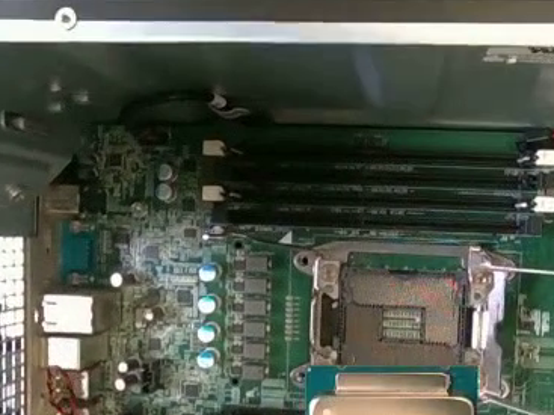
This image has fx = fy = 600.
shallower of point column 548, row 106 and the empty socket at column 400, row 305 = point column 548, row 106
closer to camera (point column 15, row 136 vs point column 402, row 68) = point column 402, row 68
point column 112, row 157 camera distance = 308 mm
